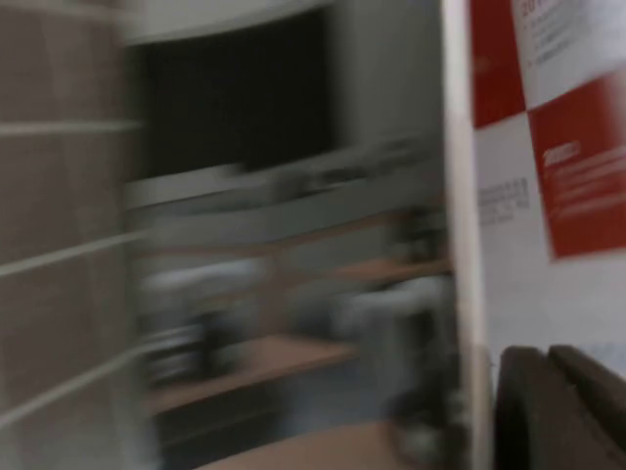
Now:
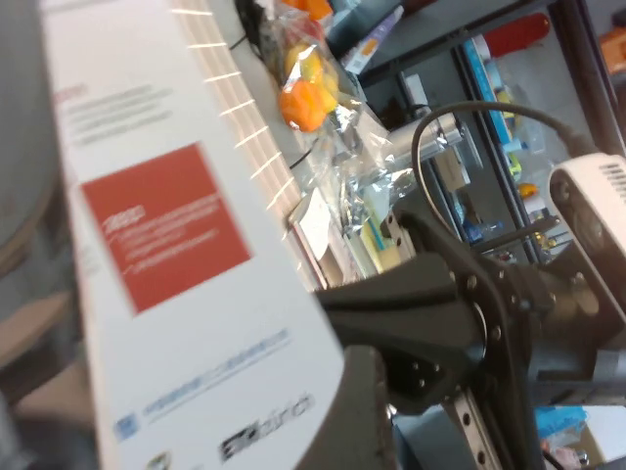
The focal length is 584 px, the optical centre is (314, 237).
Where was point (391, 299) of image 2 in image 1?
out of view
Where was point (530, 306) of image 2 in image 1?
out of view
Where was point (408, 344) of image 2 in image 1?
out of view
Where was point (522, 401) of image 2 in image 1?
out of view
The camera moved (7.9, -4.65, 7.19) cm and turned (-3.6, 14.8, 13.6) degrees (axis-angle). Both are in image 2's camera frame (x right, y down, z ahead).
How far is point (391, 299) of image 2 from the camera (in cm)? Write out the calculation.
Match in image 1: out of view, so can't triangulate
Depth ≈ 22.5 cm
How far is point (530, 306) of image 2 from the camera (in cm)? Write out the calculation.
Match in image 1: out of view, so can't triangulate
Depth ≈ 22.7 cm
